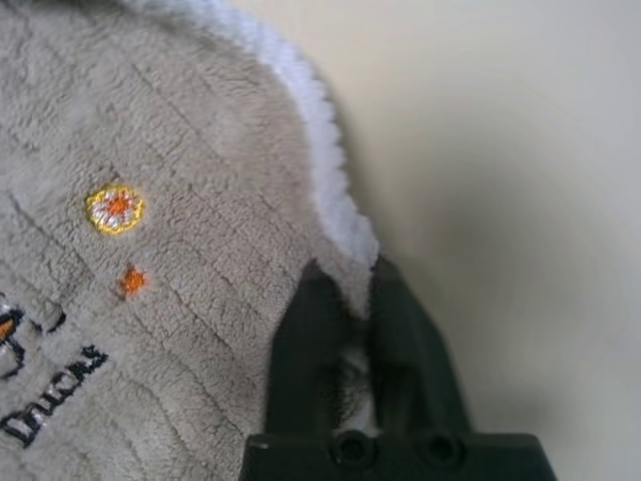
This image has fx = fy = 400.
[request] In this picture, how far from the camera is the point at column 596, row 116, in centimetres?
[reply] About 12.4 centimetres
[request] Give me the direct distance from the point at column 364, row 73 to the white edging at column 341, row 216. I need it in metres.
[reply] About 0.043 metres
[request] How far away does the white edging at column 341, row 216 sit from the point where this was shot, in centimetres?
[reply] About 10.9 centimetres
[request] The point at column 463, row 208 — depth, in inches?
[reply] About 4.8 inches
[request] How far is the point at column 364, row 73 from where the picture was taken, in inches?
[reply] About 4.5 inches
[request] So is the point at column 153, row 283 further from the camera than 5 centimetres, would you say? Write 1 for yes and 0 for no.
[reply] 1
